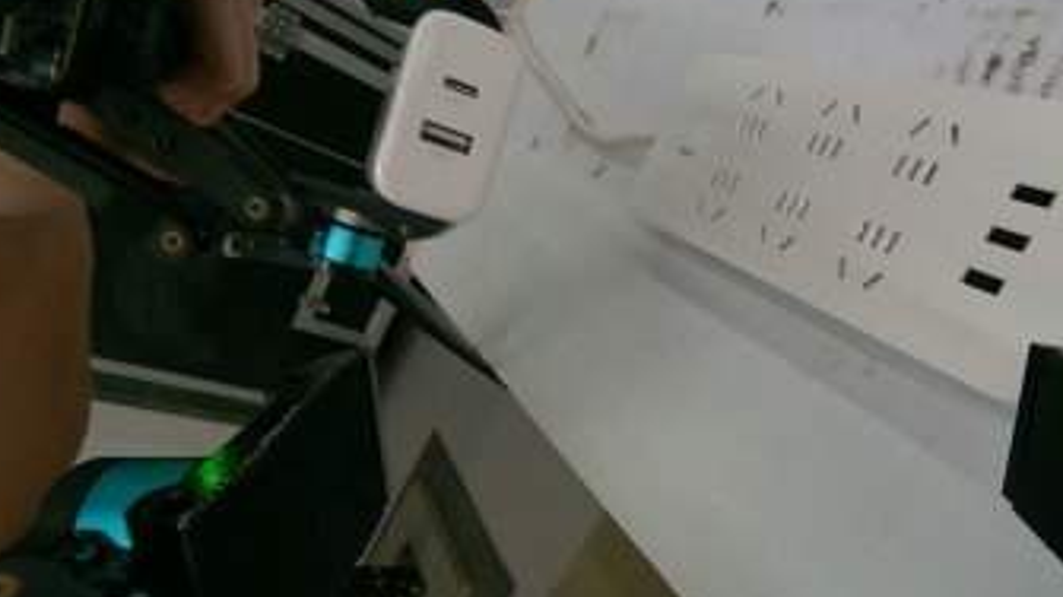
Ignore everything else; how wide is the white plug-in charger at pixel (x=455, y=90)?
About 0.029 m.
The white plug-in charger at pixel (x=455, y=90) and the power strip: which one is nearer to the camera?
The white plug-in charger.
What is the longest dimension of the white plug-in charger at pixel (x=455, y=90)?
About 0.047 m.
